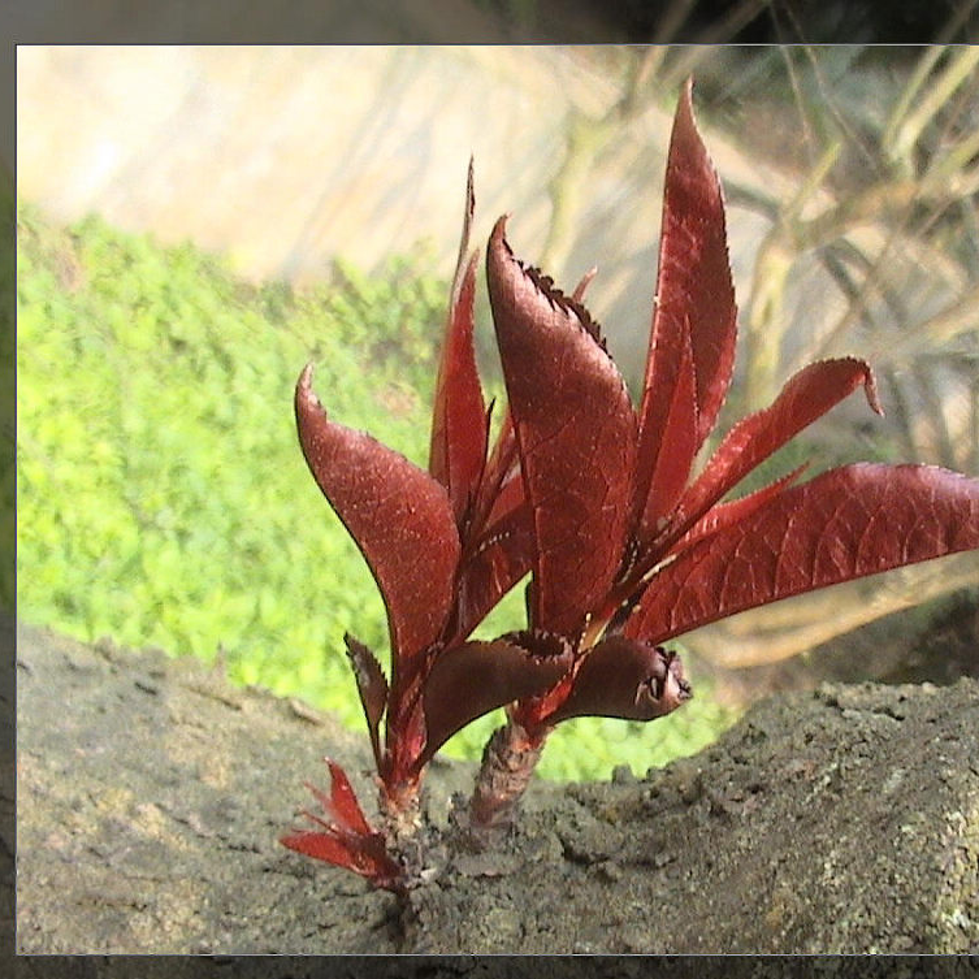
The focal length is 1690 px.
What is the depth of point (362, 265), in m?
0.207
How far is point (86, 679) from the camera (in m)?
0.198
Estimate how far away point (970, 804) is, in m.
0.181
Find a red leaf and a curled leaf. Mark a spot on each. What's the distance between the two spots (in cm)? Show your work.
Red leaf: pixel (840, 540), depth: about 17.1 cm
Curled leaf: pixel (459, 386), depth: about 18.1 cm
Difference in the image plane: about 4.3 cm
Depth difference = 18.1 - 17.1 = 1.0 cm
Distance = sqrt(difference in the image plane^2 + depth difference^2) = sqrt(4.3^2 + 1.0^2) = 4.4 cm
